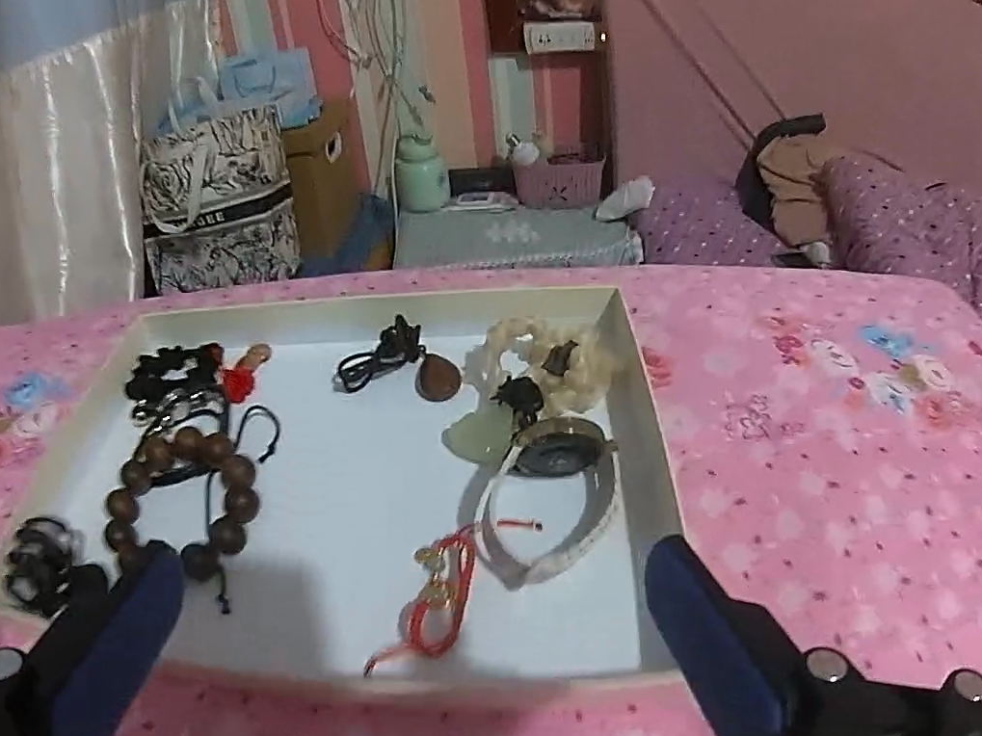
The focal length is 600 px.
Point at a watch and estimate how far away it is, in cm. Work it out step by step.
Position in the image: (562, 444)
Endpoints: (503, 581), (595, 425)
Size in the image = √((595 − 503)² + (581 − 425)²) = 181 px
Physical size ≈ 8.0 cm
Distance from the camera = focal length × physical size / size in the image = 600 × 8.0 / 181 = 26.5 cm
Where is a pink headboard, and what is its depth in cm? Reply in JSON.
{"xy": [728, 39], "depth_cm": 90.8}
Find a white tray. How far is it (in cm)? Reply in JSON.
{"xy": [363, 484], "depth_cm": 30.0}
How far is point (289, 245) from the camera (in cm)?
97.5
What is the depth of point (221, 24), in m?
1.081
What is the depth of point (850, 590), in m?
0.198
